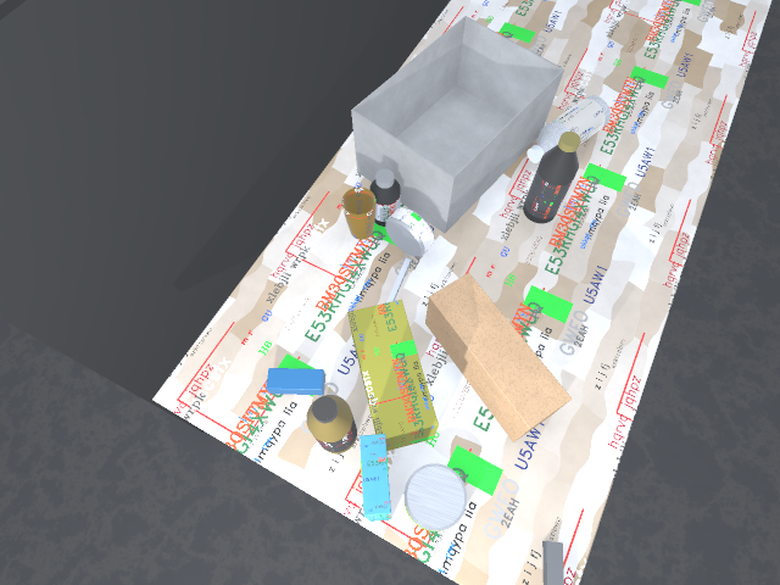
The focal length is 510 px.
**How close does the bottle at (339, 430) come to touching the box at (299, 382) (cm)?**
3.2

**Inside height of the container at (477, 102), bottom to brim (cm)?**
15.2

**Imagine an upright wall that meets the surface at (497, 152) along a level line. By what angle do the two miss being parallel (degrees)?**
0

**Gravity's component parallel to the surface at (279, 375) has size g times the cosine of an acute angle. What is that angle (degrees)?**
90

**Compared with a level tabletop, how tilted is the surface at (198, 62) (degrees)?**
90

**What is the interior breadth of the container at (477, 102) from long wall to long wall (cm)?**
20.6

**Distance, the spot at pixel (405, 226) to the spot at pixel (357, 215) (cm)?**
7.9

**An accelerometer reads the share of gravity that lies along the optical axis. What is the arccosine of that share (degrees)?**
26

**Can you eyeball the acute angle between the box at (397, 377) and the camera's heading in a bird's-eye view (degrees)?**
14

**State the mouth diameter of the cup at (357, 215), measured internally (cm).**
5.3

